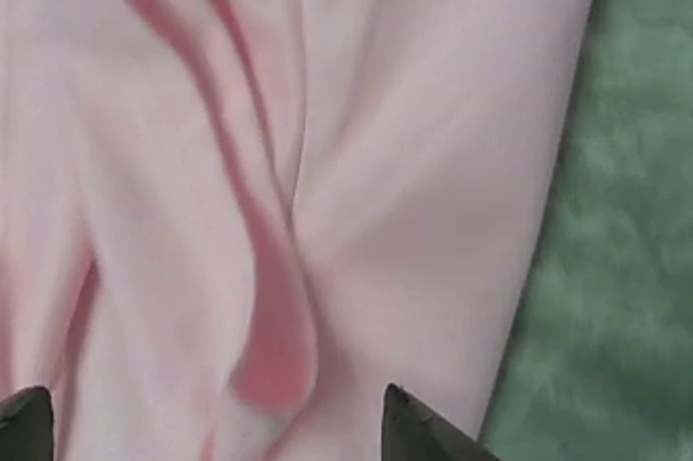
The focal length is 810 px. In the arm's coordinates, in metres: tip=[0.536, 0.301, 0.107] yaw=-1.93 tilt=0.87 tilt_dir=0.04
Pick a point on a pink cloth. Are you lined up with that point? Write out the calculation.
Pink cloth: at (195, 162)
Going straight down, the gripper lands at: (352, 350)
Gap right in the image ≈ -0.042 m
Gap up in the image ≈ 0.053 m
Image right, in the arm's axes = (cos(yaw), sin(yaw)) = (cos(-1.93), sin(-1.93)) = (-0.352, -0.936)
Image up, in the arm's axes = (-sin(yaw), cos(yaw)) = (0.936, -0.352)
Move = gap right * image right + gap up * image up = -0.042 * (-0.352, -0.936) + 0.053 * (0.936, -0.352) = (0.064, 0.021) m
New position = tip + move = (0.536, 0.301) + (0.064, 0.021) = (0.600, 0.322) m
Distance to move = sqrt(0.064^2 + 0.021^2) = 0.067 m
Lined up (within 0.02 m)? 0.067 >= 0.02, so no
